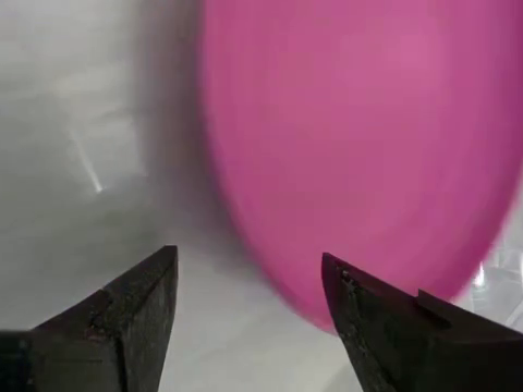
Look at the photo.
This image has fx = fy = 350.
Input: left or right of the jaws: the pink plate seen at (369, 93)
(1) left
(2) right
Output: 2
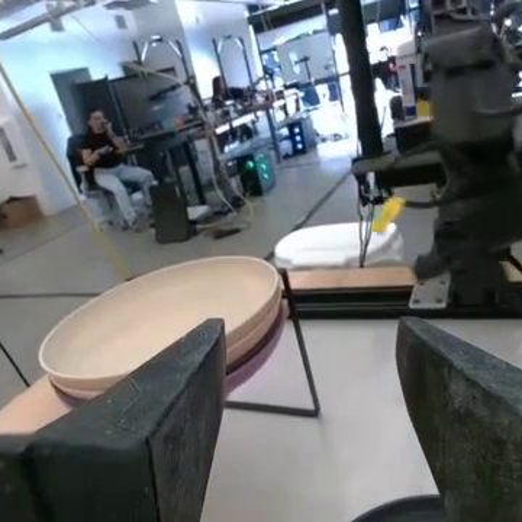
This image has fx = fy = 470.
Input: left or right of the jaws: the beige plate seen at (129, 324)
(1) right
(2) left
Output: 2
